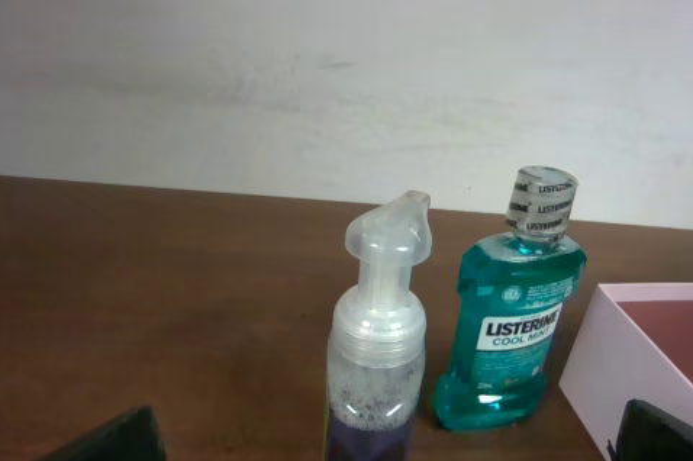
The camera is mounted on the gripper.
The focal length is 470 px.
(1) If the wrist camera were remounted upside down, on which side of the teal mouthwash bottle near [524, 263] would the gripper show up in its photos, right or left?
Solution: right
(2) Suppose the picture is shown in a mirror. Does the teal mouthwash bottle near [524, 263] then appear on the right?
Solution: no
